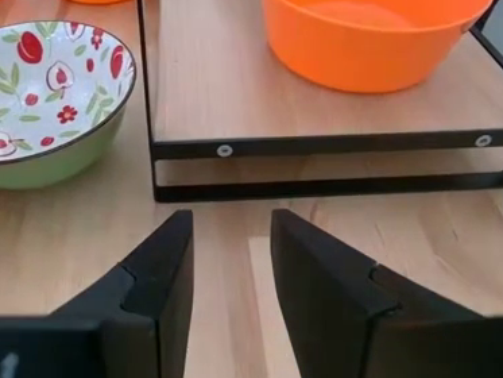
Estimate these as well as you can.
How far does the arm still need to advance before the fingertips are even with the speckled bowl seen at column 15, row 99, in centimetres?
17.5
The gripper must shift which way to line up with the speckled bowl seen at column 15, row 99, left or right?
left
